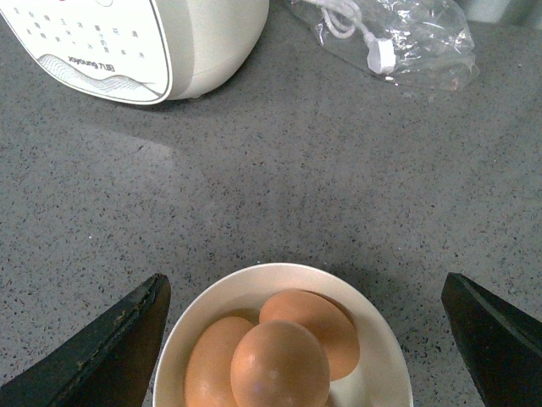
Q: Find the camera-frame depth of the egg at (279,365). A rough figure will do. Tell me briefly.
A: I'd say 12cm.
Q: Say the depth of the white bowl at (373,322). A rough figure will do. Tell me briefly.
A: About 17cm.
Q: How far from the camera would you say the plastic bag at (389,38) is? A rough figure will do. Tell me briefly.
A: 34cm or so.
